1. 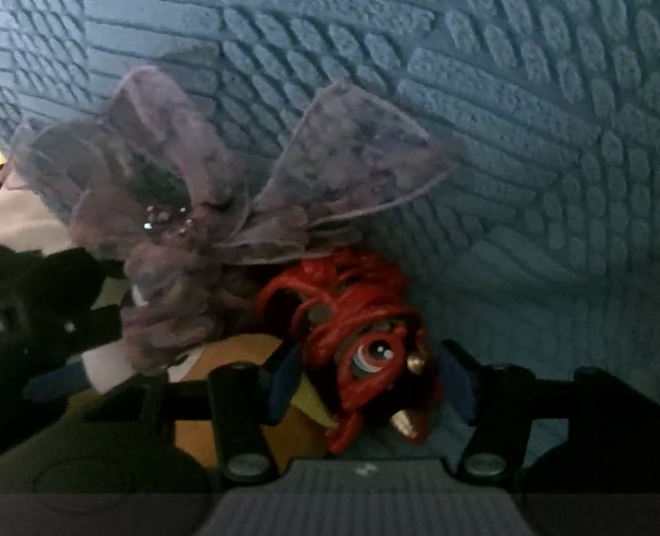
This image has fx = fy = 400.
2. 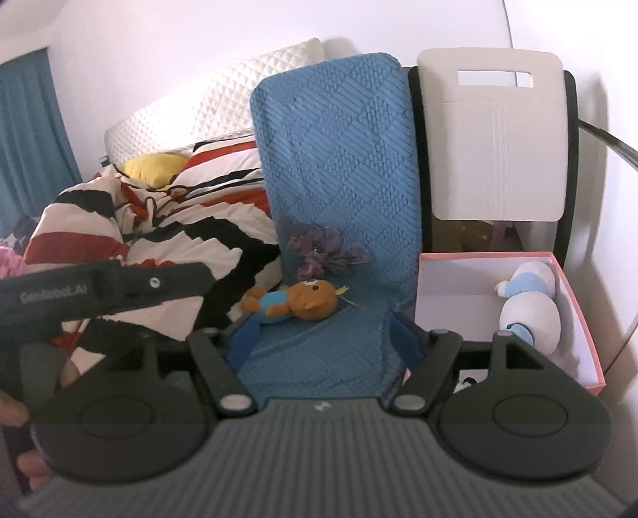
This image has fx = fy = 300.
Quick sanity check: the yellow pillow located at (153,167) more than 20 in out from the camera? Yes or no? Yes.
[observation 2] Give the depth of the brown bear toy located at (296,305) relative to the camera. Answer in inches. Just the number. 24.2
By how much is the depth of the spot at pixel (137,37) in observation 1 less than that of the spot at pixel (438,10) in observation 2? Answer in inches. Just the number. 29.3
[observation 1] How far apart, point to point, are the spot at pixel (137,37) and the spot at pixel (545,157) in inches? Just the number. 6.2
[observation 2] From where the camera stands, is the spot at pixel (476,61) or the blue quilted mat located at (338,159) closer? spot at pixel (476,61)
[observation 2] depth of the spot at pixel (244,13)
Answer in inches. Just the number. 41.3
